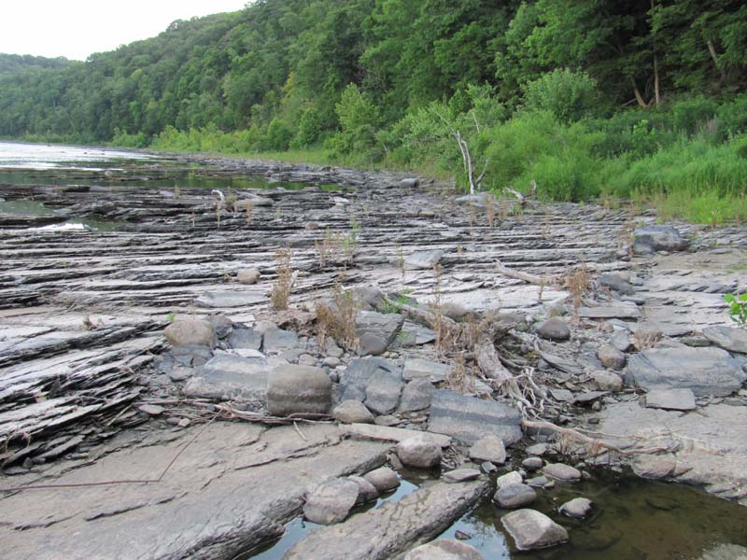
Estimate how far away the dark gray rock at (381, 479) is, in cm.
348.0
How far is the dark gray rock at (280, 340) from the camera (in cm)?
530.9
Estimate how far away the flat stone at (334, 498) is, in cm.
320.7
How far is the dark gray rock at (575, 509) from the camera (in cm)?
328.5
